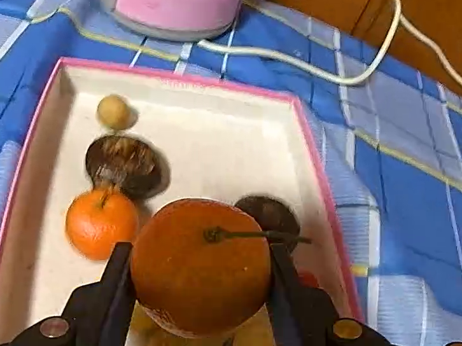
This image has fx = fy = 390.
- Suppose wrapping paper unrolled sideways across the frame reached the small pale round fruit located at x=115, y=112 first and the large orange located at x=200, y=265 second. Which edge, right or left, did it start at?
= left
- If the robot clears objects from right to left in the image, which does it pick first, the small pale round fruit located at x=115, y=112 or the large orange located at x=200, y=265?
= the large orange
